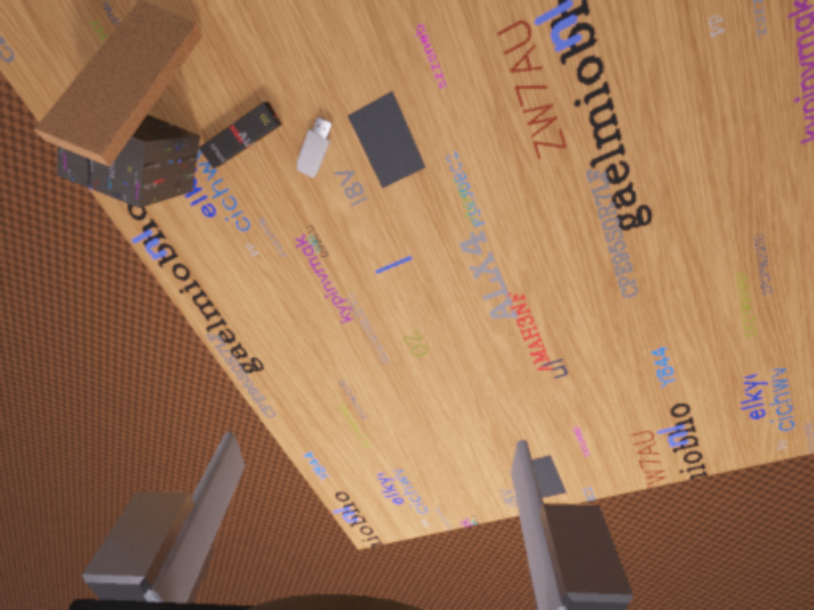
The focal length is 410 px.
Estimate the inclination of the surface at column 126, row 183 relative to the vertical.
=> 90 degrees
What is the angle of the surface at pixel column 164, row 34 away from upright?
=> 46 degrees
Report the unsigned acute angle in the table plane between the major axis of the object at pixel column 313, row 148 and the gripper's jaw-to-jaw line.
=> 63 degrees
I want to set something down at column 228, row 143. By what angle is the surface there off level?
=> 1 degree
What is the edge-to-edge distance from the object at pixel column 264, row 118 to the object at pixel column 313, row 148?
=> 2.2 centimetres
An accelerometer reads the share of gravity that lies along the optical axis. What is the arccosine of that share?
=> 26 degrees
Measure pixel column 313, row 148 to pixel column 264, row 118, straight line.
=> 4.3 centimetres
